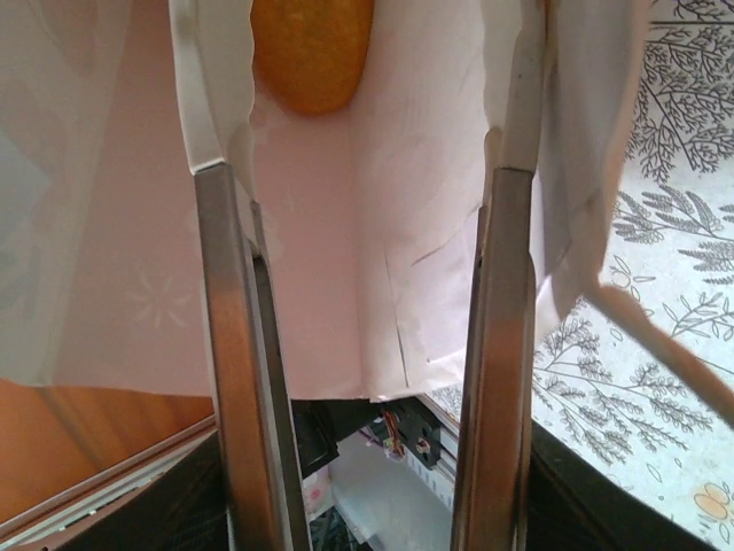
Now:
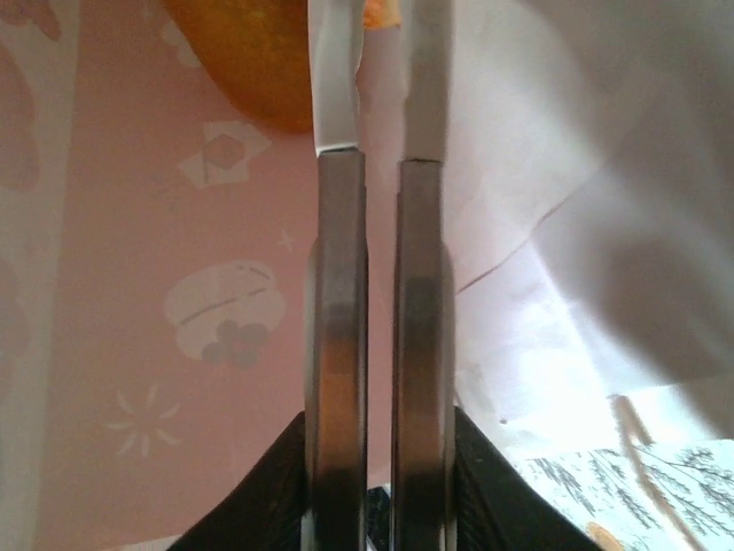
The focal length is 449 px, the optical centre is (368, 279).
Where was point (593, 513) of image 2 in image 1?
hidden
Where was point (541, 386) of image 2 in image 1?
hidden
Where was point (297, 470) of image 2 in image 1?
on the gripper
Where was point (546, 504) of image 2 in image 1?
on the gripper
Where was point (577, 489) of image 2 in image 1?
hidden
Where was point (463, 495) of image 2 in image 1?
on the gripper
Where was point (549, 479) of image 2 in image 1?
hidden
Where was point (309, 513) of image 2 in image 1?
on the gripper
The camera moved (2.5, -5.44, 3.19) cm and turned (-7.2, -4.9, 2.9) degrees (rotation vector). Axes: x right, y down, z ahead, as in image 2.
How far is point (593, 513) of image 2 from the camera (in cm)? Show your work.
In image 1: hidden, so can't triangulate
Estimated depth ≈ 24.8 cm
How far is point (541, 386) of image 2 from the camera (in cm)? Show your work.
In image 1: hidden, so can't triangulate
Estimated depth ≈ 23.2 cm
